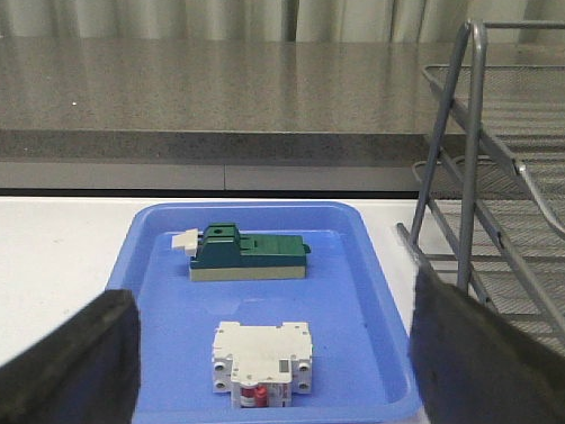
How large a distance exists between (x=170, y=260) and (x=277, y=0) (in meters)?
0.77

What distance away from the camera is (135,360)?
0.11 metres

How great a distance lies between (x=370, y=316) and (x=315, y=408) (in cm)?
13.7

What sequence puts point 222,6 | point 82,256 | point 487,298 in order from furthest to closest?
point 222,6 → point 82,256 → point 487,298

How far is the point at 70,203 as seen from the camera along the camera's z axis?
28.29 inches

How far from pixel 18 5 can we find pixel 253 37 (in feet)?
1.67

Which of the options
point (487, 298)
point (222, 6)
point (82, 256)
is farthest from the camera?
point (222, 6)

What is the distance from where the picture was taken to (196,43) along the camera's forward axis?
1.18 m

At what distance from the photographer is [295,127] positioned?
0.71 meters

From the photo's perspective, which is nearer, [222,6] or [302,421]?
[302,421]

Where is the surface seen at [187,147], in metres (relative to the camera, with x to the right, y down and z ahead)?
(-0.123, -0.083, 0.707)

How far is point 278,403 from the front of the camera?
1.330 ft

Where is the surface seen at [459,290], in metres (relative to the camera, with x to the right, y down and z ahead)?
(0.033, 0.015, 0.106)

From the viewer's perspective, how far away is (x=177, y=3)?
3.930ft

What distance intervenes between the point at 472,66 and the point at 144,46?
872 millimetres

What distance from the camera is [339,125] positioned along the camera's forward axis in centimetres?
72.4

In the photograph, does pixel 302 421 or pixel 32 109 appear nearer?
pixel 302 421

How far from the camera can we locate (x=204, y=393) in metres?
0.43

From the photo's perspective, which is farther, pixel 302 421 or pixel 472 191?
pixel 472 191

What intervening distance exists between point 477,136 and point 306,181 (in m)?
0.33

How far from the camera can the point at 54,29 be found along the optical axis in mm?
1239

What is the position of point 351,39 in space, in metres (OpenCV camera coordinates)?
(0.154, -0.384, 1.221)

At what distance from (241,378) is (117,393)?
1.026 feet
